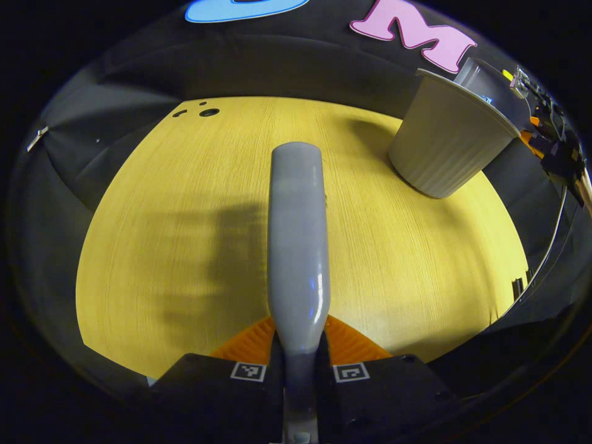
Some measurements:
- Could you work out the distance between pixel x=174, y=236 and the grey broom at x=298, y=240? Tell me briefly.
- approx 18.5 centimetres
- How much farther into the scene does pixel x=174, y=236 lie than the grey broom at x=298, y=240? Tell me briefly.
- By about 10.5 centimetres.
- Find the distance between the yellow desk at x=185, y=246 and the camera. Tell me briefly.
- Somewhere near 20.7 centimetres.
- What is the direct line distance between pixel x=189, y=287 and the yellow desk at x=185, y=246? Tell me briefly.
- approx 5.5 centimetres
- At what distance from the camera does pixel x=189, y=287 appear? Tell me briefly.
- I'd estimate 18.3 centimetres.
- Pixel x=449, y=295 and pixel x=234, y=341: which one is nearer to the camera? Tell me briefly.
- It's pixel x=234, y=341.
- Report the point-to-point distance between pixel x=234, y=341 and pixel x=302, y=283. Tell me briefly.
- roughly 5.7 centimetres
